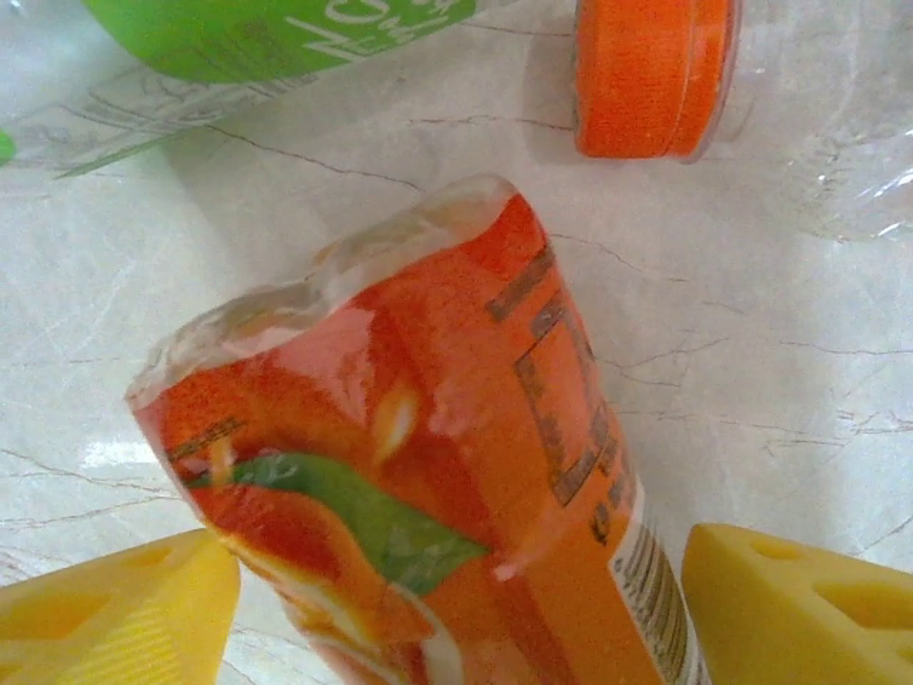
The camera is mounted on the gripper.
To set a cup at the far left of the pair in the image, next to which object should it go, the orange cap at (649,79) or the orange bottle at (428,500)?
the orange bottle

Viewing this image upside down (turned, not mirrored), which side of the orange cap at (649,79) is the orange bottle at (428,500) on, left or right?
right

In pixel coordinates with the origin at the top-left and y increasing downward, which has the larger y value: the orange cap at (649,79) or the orange bottle at (428,500)?
the orange bottle

